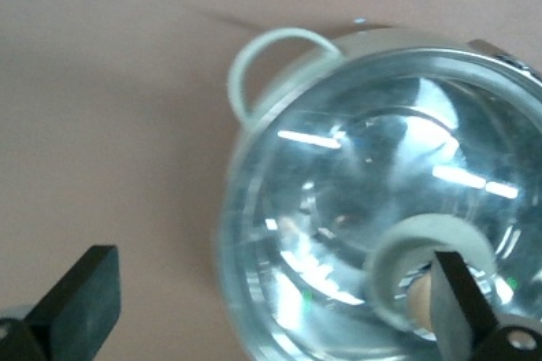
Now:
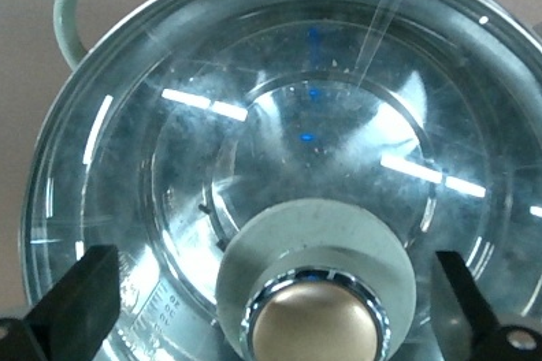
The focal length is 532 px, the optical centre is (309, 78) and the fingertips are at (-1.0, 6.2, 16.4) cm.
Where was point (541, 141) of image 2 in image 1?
out of view
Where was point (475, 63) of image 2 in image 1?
[505, 101]
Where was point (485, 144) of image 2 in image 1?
[515, 157]
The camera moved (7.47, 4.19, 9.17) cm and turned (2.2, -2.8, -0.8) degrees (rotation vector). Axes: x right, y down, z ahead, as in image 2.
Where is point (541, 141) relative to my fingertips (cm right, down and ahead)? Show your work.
Match in image 1: out of view, so can't triangulate
Depth by eye ~ 22.0 cm
Right of the camera = (x - centre x) * depth / focal length = (541 - 309) * 22.0 / 532 = 9.6 cm
Down from the camera = (y - centre y) * depth / focal length = (141 - 78) * 22.0 / 532 = 2.6 cm
From the fingertips = (right, down, depth) - fingertips = (9.6, 2.6, 22.0) - (-1.0, 6.2, 16.4) = (10.6, -3.6, 5.6) cm
Would the fingertips close on that exact spot? no
